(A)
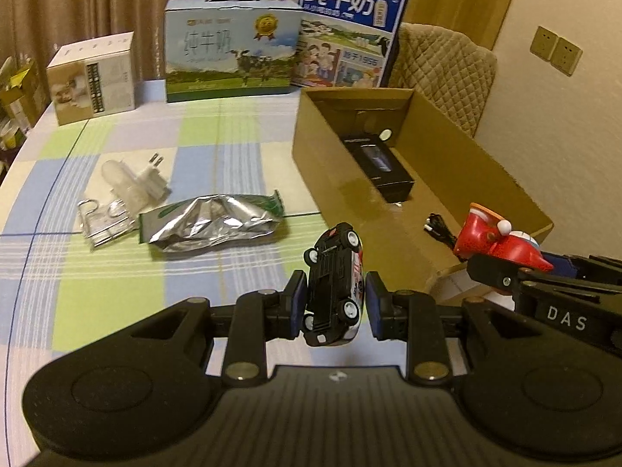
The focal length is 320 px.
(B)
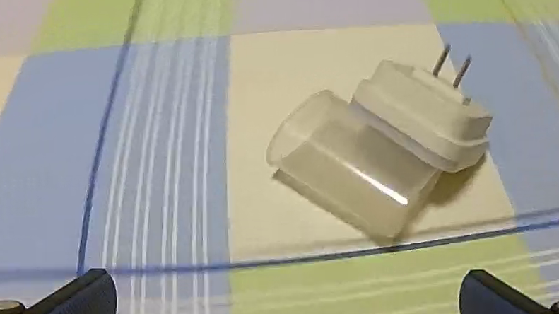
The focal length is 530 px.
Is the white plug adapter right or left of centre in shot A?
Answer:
left
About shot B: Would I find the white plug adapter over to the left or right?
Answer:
right
